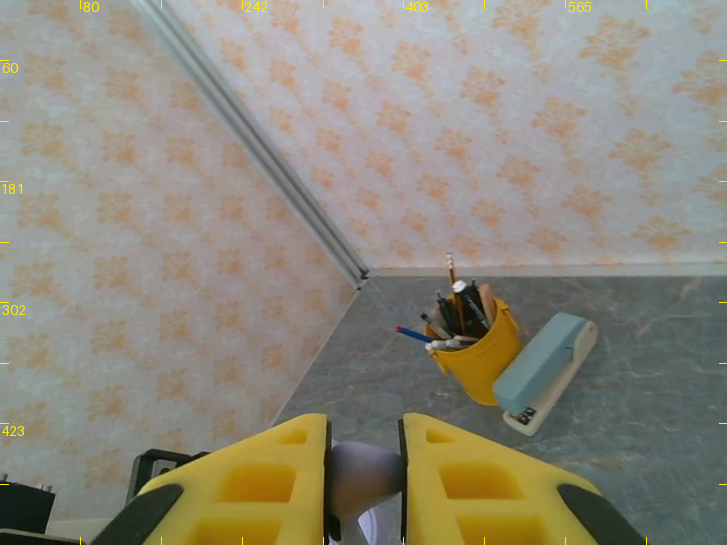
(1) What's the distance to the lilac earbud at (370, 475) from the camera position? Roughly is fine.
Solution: 91 mm.
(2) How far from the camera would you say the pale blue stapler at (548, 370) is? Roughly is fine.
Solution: 488 mm.
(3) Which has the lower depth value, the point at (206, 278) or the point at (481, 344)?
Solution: The point at (481, 344).
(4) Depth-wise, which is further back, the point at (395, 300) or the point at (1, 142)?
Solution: The point at (395, 300).
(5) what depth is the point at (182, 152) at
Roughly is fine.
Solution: 727 mm.
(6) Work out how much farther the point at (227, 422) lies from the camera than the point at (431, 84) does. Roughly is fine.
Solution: 212 mm.
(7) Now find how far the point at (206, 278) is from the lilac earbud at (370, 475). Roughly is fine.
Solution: 716 mm.
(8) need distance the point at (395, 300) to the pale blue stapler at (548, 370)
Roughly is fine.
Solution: 361 mm.
